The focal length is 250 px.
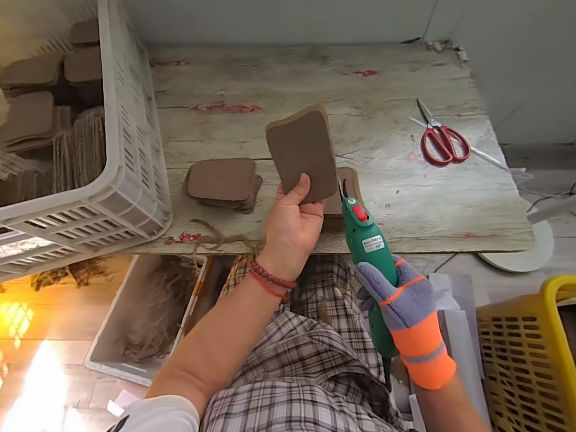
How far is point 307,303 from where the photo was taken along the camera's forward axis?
53.4cm

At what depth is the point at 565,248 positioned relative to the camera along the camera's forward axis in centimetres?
103.4

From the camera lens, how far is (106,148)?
335mm

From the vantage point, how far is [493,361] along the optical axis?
0.78 metres

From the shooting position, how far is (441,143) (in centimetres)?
57.8

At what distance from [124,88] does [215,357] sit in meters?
0.50

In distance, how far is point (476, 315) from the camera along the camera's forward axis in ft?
2.90

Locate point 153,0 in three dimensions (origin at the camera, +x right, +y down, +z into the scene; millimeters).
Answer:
(-342, -549, 633)

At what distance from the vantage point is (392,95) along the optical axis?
25.58 inches

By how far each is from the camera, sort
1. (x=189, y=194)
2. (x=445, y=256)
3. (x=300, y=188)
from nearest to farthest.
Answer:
(x=300, y=188) < (x=189, y=194) < (x=445, y=256)

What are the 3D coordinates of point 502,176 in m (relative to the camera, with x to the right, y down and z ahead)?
(0.475, -0.087, 0.551)

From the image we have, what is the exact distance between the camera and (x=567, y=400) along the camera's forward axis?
53.7cm

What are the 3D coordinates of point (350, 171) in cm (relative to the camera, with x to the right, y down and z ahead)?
(11.5, -8.1, 45.5)

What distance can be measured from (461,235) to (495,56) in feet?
5.33

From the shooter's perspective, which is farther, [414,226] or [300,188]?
[414,226]

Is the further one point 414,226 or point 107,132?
point 414,226

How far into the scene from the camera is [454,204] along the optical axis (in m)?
0.52

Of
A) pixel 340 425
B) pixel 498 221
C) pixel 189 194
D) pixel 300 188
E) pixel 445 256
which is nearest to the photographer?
pixel 340 425

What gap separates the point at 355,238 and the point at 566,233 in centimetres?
134.7

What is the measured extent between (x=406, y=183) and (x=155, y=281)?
32.79 inches

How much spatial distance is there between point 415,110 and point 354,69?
7.97 inches

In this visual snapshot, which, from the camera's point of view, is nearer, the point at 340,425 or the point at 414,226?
the point at 340,425

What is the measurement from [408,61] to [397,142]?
0.932ft
